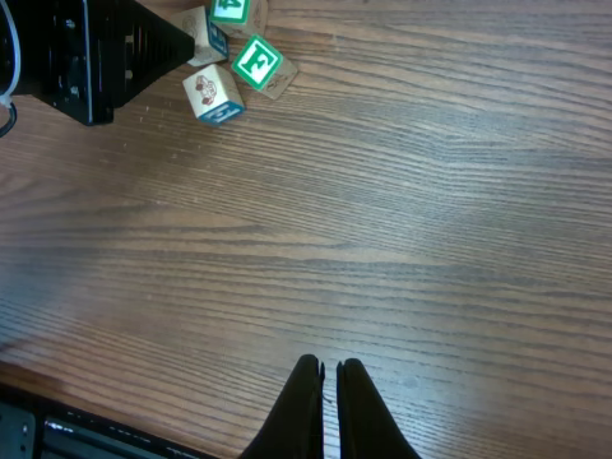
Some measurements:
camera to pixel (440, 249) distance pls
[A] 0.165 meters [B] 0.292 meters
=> [B]
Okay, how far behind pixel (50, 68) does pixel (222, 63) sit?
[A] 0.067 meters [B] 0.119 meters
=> [B]
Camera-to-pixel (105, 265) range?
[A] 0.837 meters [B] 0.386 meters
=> [B]
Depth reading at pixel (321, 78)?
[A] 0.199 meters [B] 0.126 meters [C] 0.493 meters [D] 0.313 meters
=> [D]
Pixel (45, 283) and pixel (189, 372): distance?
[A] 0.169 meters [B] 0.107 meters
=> [A]
